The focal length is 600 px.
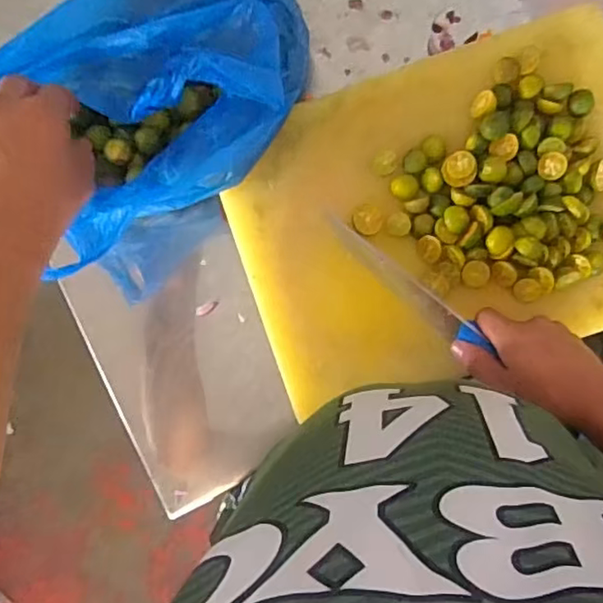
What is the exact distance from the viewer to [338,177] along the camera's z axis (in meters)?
0.58

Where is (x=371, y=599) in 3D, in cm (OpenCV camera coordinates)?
(2.6, 10.7, 20.6)

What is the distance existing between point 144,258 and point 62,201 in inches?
10.23

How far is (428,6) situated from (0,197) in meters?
0.43

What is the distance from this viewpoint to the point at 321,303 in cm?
57.9

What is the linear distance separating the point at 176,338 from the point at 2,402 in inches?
17.64

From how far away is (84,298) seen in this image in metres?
0.81

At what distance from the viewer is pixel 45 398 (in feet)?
4.83

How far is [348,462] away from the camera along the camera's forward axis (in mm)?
299

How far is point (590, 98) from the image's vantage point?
0.55m

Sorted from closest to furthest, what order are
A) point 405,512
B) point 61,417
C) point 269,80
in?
point 405,512 → point 269,80 → point 61,417

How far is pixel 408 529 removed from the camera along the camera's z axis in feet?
0.79

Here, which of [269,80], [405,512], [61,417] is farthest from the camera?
[61,417]

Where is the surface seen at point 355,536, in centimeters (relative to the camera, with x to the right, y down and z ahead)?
(2.3, 9.7, 23.8)

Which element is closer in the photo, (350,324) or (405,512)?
(405,512)

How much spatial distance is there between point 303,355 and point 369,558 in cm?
35.7

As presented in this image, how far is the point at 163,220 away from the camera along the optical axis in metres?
0.64

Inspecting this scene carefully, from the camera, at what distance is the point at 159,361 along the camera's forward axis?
0.85 metres

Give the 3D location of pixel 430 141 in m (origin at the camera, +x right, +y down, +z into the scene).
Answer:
(0.125, -0.149, 0.576)

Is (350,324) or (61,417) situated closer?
(350,324)

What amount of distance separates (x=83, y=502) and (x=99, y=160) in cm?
116.3

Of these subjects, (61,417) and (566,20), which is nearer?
(566,20)

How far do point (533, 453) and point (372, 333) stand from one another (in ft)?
0.92
